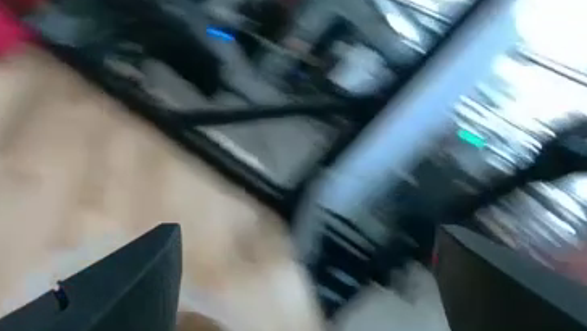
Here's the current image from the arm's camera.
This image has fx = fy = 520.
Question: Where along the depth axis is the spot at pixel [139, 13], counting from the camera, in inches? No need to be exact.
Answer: The camera is 25 in from the spot at pixel [139, 13].

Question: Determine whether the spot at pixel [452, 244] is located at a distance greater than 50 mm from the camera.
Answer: Yes

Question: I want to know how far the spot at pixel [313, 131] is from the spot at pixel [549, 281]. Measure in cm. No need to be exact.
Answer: I get 74 cm.

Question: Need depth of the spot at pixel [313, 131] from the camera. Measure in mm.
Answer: Close to 820 mm.

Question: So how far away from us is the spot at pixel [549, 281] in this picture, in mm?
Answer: About 81 mm from the camera.

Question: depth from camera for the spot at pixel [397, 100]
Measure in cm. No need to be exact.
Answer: I'd estimate 74 cm.

